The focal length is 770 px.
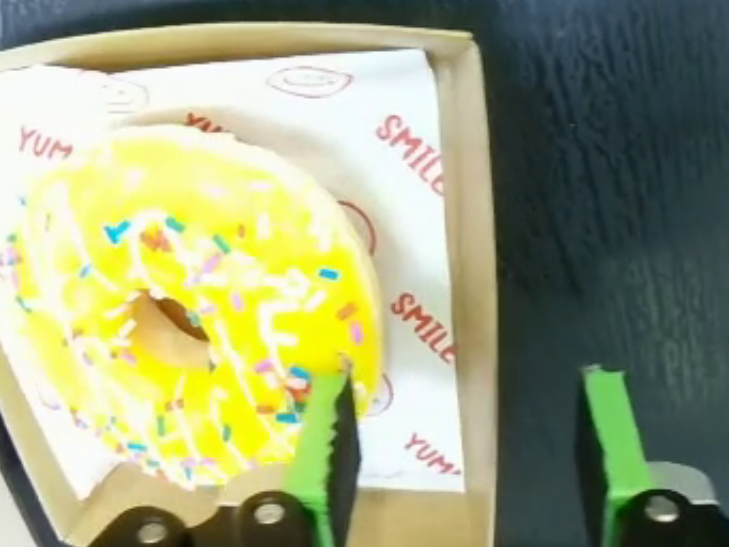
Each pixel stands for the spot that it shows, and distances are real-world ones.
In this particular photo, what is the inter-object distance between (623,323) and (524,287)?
0.087 feet

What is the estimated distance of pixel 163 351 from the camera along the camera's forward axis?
0.17 metres

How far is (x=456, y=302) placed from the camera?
0.16 meters

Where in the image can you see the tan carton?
[479, 210]

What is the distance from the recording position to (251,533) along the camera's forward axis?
0.327ft

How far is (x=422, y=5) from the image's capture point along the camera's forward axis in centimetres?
15.7

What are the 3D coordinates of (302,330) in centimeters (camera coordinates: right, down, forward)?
(-1.2, 1.1, 15.2)

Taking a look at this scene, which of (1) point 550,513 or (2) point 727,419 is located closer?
(2) point 727,419

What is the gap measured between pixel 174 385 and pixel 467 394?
6.5cm

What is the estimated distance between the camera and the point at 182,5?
16.8cm

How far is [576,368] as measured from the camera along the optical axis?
0.19 metres

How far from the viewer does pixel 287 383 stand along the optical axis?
0.16 meters

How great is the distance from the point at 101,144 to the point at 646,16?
0.12 metres

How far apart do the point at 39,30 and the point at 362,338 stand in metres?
0.11

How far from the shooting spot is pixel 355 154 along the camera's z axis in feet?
0.48

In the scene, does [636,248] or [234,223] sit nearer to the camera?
[234,223]

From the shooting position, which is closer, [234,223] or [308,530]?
[308,530]

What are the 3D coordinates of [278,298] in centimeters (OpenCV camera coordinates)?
(-1.7, 0.5, 14.9)
